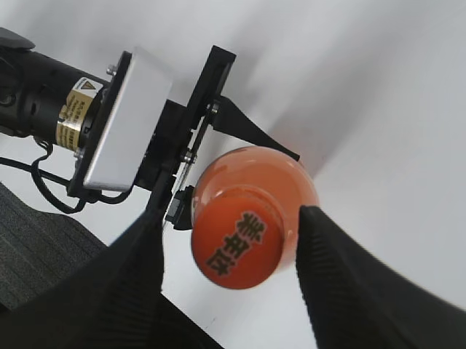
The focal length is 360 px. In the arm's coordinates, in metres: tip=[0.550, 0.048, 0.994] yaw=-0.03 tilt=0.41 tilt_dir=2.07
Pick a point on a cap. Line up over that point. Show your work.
Cap: at (237, 243)
Spot straight below the gripper: (231, 236)
Offset right in the picture ≈ 0.005 m
Offset up in the picture ≈ 0.002 m
Picture right, in the arm's axes = (cos(yaw), sin(yaw)) = (cos(-0.03), sin(-0.03)) = (1.000, -0.030)
Picture up, in the arm's axes = (-sin(yaw), cos(yaw)) = (0.030, 1.000)
Move = offset right · picture right + offset up · picture up = 0.005 · (1.000, -0.030) + 0.002 · (0.030, 1.000) = (0.005, 0.002) m
Goal = tip + move = (0.550, 0.048) + (0.005, 0.002) = (0.555, 0.050) m
Distance to move = √(0.005² + 0.002²) = 0.005 m
Lined up already (within 0.02 m)? 0.005 < 0.02, so yes
